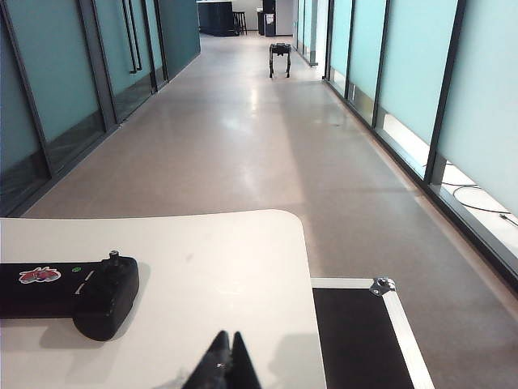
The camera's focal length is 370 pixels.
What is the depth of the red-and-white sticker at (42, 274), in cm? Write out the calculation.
True size ≈ 4.3 cm
Endpoints: (21, 276), (59, 273)
Size in pixels = √((59 - 21)² + (276 - 273)²) = 38 px
Depth = focal length · true size / size in pixels = 370 · 4.3 / 38 = 41.9 cm
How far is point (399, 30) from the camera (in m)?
2.53
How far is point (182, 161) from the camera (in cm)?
265.5
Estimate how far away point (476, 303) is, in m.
1.38
